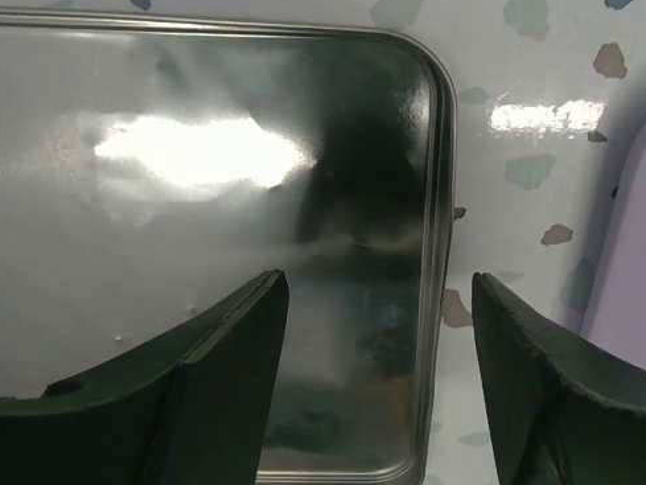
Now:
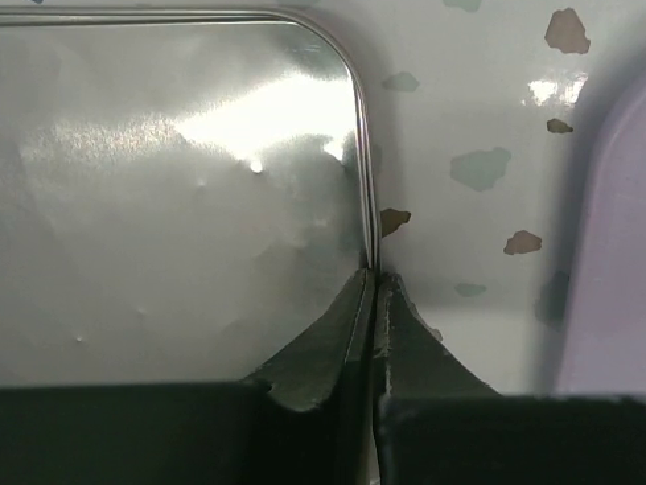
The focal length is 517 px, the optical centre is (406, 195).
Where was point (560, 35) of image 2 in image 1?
[605, 63]
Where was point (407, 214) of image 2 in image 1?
[463, 210]
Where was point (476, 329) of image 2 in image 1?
hidden
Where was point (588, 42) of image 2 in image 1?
[625, 70]
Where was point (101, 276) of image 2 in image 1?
[154, 274]
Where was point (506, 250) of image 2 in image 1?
[543, 241]
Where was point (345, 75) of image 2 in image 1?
[426, 89]
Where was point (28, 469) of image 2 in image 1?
on the gripper
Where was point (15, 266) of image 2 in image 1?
[61, 265]
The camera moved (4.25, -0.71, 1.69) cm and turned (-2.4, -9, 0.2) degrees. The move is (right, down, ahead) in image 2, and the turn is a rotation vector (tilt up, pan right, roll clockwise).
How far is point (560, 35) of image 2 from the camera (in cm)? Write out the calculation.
Match in image 1: (605, 63)
Lens distortion: small
Corrected for the turn = (605, 63) rotated by (2.4, 9, -0.2) degrees = (708, 27)
Disparity in x = 708 - 560 = 148 px
Pixels from centre = 708 - 406 = 302 px
Depth = (focal length * move right - pixels from centre * move ahead) / disparity = (517 * 4.25 - 302 * 1.69) / 148 = (2197.25 - 510.38) / 148 = 1686.87 / 148 = 11.4 cm
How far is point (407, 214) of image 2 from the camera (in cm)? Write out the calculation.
Match in image 1: (463, 210)
Lens distortion: small
Corrected for the turn = (463, 210) rotated by (2.4, 9, -0.2) degrees = (547, 188)
Disparity in x = 547 - 407 = 140 px
Pixels from centre = 547 - 406 = 141 px
Depth = (focal length * move right - pixels from centre * move ahead) / disparity = (517 * 4.25 - 141 * 1.69) / 140 = (2197.25 - 238.29) / 140 = 1958.96 / 140 = 14.0 cm
